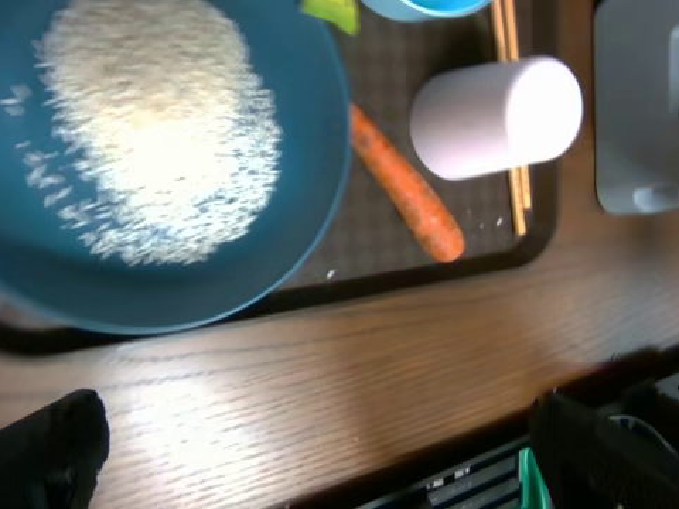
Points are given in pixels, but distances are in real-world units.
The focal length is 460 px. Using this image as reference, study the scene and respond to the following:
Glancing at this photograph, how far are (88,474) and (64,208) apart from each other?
0.611ft

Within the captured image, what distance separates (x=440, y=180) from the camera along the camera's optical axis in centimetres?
34.0

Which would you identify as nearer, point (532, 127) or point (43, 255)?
point (43, 255)

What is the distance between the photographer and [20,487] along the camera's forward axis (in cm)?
7.0

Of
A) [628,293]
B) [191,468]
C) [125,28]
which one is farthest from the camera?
[628,293]

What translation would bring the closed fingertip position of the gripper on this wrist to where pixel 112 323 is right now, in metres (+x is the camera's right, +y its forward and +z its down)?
(-0.106, 0.125, 0.000)

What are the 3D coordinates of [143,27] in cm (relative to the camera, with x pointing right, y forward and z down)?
(-10.4, 23.9, -12.1)

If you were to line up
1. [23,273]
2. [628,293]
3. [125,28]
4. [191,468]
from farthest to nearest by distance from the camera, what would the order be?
[628,293]
[191,468]
[125,28]
[23,273]

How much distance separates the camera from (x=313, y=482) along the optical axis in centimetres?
32.2

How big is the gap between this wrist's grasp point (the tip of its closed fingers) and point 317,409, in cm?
23.4

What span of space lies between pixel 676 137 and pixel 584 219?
89mm

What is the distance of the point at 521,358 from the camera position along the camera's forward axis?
0.394 meters

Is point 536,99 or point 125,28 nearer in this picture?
point 125,28

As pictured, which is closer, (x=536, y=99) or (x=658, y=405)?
(x=536, y=99)

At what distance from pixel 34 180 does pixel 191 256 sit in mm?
88

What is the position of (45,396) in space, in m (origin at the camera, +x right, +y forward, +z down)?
(-0.163, 0.246, 0.079)

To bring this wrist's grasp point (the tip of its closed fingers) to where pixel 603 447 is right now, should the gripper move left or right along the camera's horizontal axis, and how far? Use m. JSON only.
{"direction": "right", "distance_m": 0.047}

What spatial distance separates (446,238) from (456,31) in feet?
0.490

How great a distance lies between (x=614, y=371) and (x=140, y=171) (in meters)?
0.451

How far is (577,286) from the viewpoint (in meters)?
0.414

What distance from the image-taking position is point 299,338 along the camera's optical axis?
12.04 inches

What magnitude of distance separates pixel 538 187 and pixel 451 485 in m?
0.245

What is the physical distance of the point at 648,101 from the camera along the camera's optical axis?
365mm

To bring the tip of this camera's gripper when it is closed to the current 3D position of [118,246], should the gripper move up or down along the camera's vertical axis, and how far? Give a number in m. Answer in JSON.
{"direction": "up", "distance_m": 0.038}

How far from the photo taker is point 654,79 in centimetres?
35.9

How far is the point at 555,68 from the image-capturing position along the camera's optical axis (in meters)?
0.261

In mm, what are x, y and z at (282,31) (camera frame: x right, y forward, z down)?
(-32, 251, -123)
